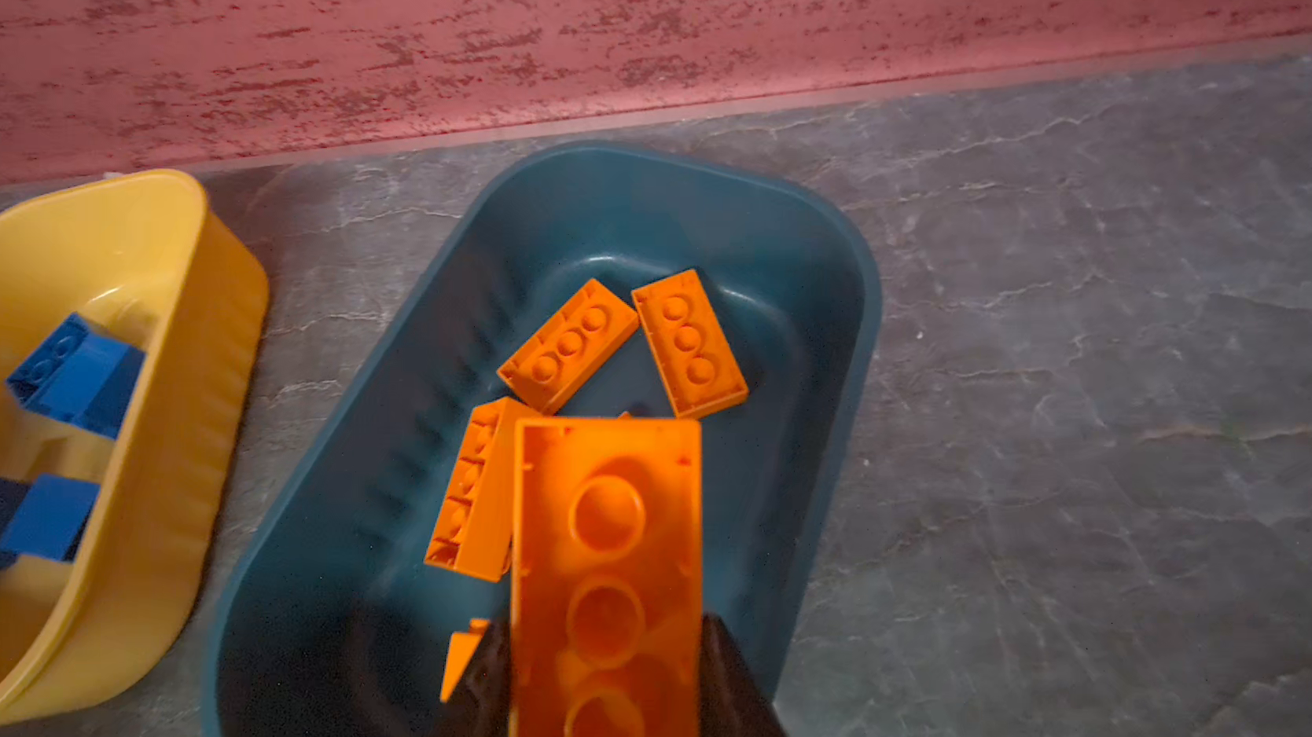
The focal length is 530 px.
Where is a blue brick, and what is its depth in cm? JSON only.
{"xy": [45, 530], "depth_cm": 23.3}
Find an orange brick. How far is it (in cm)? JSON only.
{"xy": [606, 583], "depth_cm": 7.8}
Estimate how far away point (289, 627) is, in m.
0.188
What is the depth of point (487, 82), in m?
0.346
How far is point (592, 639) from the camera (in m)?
0.078
